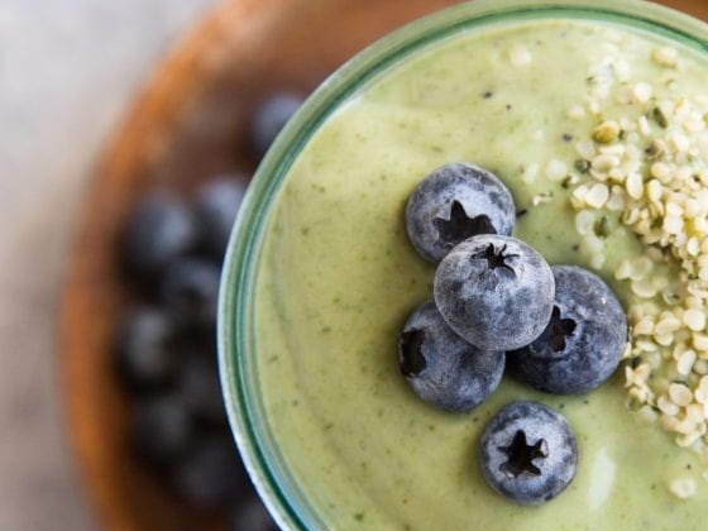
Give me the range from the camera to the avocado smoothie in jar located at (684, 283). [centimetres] 28.3 cm.
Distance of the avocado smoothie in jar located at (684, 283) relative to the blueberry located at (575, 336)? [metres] Best guess: 0.018 m.
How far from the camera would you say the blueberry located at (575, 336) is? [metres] It's 0.275 m away.
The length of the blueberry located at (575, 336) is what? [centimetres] I'd say 1.6 cm.
